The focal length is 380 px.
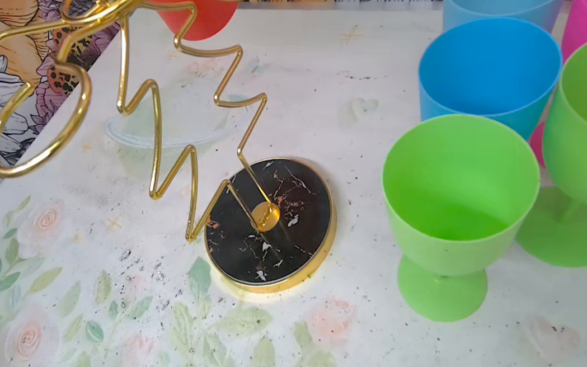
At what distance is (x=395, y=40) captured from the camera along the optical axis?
0.54m

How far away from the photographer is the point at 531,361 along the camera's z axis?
317mm

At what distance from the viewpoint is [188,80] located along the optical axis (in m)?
0.63

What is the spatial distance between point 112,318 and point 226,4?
357mm

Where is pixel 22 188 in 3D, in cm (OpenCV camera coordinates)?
(-47.8, 0.8, 61.3)

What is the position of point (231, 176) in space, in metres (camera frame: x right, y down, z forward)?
(-0.085, -0.007, 0.496)

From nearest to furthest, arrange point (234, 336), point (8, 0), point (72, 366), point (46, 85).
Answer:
point (234, 336)
point (72, 366)
point (8, 0)
point (46, 85)

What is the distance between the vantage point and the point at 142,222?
49.9 centimetres

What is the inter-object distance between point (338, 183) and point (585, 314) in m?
0.24

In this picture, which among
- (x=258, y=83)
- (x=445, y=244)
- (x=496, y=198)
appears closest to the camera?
(x=445, y=244)

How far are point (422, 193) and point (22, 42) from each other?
0.77 m

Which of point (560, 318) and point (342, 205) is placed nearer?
point (560, 318)

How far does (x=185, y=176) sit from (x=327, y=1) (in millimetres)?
376

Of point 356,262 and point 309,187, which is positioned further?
point 309,187

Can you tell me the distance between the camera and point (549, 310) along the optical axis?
0.33 meters

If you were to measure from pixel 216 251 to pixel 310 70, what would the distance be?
288 mm

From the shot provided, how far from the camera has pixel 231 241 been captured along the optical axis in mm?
421

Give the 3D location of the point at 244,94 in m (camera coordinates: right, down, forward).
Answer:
(-0.079, -0.125, 0.573)

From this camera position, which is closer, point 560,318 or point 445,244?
point 445,244

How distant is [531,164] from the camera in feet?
0.74

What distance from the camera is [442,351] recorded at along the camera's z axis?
335 millimetres

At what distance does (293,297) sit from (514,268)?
0.20 m

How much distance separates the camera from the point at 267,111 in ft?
1.77
